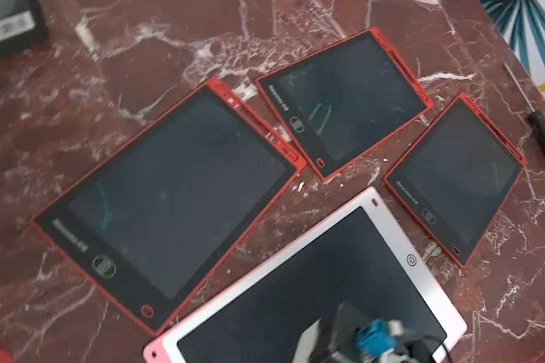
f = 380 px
Would the red-framed tablet at (155,216) make it through a 20cm-wide passage?
[a] No
[b] Yes
b
Estimate depth: the red-framed tablet at (155,216).
[a] 35.8cm
[b] 24.2cm
[c] 53.0cm
a
Can u tell how long the red-framed tablet at (155,216) is
[a] 46.9cm
[b] 21.9cm
b
